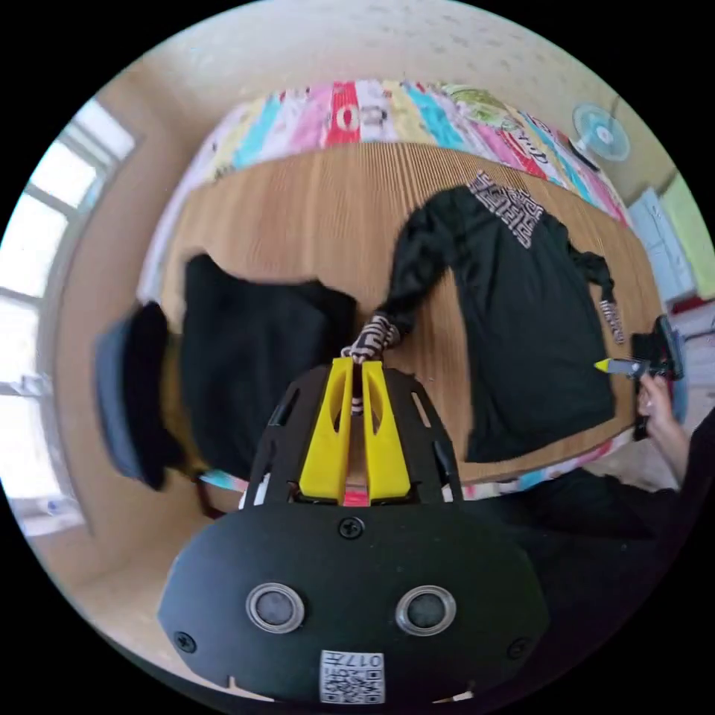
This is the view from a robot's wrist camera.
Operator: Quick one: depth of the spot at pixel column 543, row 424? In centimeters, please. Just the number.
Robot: 38.6
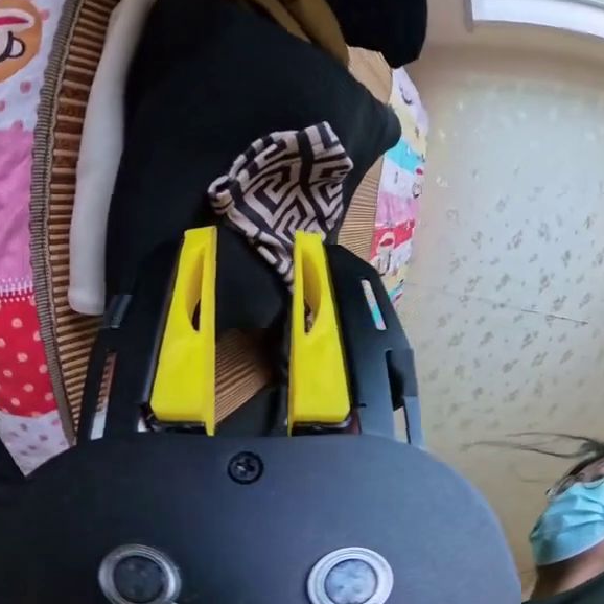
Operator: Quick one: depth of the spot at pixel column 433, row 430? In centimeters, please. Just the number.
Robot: 197.7
